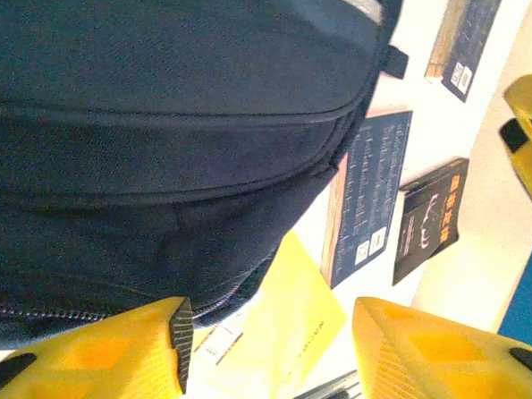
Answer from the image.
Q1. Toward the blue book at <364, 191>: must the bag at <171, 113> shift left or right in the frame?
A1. right

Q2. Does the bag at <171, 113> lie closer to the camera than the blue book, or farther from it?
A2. closer

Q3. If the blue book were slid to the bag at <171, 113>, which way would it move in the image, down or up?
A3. up

